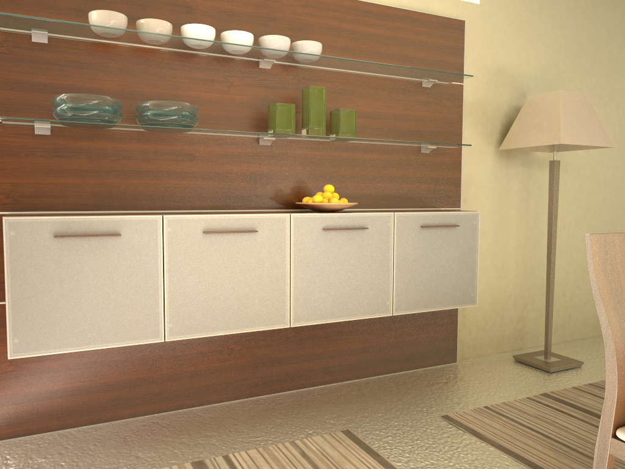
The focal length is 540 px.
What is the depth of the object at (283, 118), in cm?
281.1
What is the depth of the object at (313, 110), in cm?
287.8
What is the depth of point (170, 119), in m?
2.516
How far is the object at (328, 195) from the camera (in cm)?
290.8
